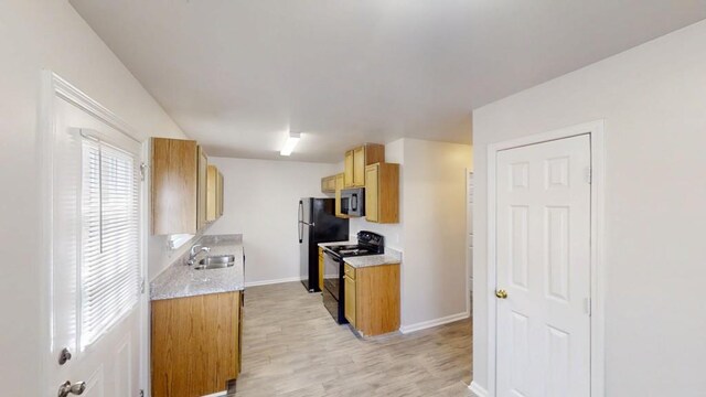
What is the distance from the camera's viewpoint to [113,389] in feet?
4.76

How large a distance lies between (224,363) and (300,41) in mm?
2454

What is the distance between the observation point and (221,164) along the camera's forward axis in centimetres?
496

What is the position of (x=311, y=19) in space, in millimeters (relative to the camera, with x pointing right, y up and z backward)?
(-183, 794, -1164)

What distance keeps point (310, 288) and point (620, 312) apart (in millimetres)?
4137

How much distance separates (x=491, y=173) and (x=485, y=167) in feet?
0.31

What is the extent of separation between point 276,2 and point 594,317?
7.60ft

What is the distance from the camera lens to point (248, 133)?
3156 millimetres

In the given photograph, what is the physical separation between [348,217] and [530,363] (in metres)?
3.15

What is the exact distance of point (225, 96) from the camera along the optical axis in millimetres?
2031

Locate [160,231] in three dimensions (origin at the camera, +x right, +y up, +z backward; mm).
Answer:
(-1458, -247, -1991)

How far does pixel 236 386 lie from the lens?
2.33 m

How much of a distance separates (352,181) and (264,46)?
9.02 ft

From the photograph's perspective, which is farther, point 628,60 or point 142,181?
point 142,181

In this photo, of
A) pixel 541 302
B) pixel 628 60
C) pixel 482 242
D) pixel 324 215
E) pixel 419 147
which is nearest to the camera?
pixel 628 60

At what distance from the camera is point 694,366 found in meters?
1.20

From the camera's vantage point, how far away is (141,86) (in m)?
1.85

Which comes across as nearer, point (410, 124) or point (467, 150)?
point (410, 124)

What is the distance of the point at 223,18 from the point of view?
3.79ft

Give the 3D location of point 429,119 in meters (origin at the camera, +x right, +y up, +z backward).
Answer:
(0.77, 0.79, -2.62)

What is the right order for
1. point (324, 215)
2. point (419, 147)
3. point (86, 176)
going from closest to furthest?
point (86, 176), point (419, 147), point (324, 215)

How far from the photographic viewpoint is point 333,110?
7.72 ft

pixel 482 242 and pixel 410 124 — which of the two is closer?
pixel 482 242
